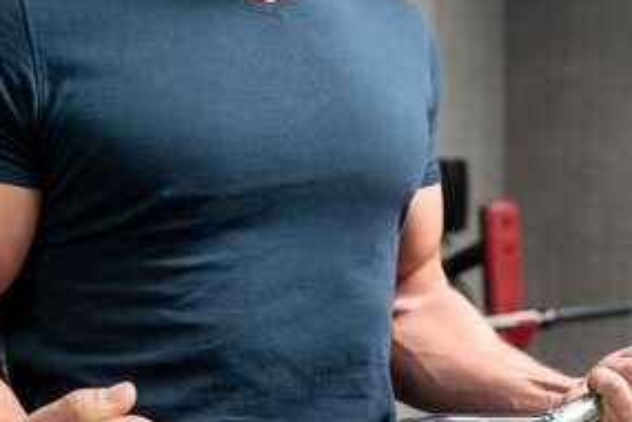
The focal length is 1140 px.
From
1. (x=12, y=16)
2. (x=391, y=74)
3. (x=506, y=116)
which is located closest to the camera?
(x=12, y=16)

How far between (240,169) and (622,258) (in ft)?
15.3

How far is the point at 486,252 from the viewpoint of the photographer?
9.48 ft

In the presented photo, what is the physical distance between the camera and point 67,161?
84cm

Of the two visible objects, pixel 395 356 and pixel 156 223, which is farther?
pixel 395 356

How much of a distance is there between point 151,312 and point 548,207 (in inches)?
195

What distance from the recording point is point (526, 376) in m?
1.08

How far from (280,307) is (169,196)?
128mm

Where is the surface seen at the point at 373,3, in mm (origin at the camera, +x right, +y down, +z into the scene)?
(53, -192, 1081)

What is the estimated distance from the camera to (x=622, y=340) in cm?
527

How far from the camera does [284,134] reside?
2.96 feet

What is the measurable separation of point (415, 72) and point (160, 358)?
0.38 meters

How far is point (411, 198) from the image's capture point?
1.05m

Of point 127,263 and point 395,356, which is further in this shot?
point 395,356

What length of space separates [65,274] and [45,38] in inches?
7.0

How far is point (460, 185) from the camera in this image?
362 centimetres

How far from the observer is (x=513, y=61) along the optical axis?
19.2ft

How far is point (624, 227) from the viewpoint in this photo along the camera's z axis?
529cm

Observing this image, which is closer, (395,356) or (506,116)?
(395,356)

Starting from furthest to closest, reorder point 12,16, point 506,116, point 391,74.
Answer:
point 506,116, point 391,74, point 12,16

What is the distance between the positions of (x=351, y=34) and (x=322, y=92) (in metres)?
0.09

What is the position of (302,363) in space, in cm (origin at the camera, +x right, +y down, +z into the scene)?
(-1, 12, 91)

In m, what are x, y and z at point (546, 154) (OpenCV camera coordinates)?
(1.12, -0.27, 5.65)
